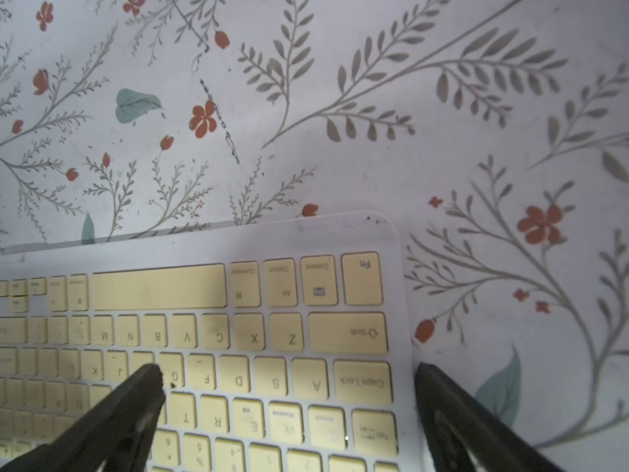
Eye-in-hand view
1. What's the depth of the spot at pixel (90, 334) in this frame?
Roughly 5.2 in.
2. From the camera, how far is the spot at pixel (15, 248)?
I'd say 6.0 in.
3. The spot at pixel (41, 230): less than 4 in from camera? (Y/N)
N
4. Along the viewing direction, how far away is the spot at pixel (151, 361)?
I'd say 4.9 in.
